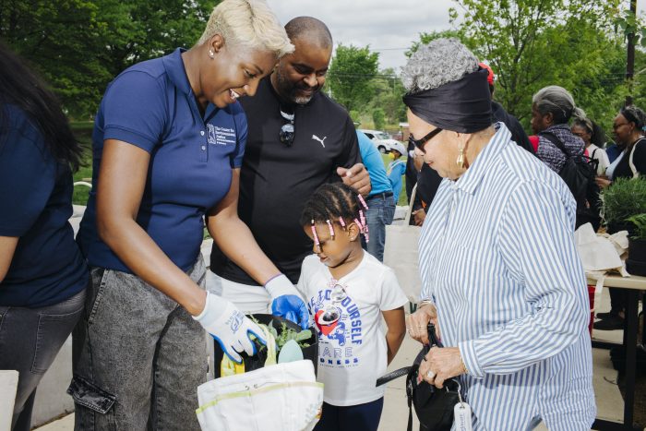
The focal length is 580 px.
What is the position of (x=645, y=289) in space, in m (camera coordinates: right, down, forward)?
(1.87, 0.43, 3.38)

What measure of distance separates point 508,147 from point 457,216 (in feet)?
0.80

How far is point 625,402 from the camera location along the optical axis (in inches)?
144

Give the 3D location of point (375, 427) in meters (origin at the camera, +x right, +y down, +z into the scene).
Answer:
(0.22, 0.89, 2.45)

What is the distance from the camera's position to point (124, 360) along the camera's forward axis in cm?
194

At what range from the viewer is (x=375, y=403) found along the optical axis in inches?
96.1

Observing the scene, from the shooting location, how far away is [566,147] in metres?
4.68

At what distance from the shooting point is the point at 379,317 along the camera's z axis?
2529 mm

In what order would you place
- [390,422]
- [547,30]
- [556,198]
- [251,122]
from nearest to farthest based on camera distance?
[556,198]
[251,122]
[390,422]
[547,30]

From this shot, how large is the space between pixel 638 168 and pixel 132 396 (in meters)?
5.32

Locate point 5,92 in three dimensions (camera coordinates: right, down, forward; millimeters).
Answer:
(-855, -330, 1563)

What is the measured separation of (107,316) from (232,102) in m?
0.84

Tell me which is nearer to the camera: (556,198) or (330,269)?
(556,198)

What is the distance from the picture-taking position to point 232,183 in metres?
2.37

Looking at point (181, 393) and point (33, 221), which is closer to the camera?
point (33, 221)

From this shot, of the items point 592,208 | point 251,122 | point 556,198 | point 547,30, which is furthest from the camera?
point 547,30

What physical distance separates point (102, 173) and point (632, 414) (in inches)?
138

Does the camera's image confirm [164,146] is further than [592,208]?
No

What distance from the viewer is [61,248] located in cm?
179

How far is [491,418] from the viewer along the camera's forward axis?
1720 millimetres

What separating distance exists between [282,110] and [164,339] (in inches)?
47.4

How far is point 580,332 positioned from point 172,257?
132 cm

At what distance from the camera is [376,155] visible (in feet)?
19.7
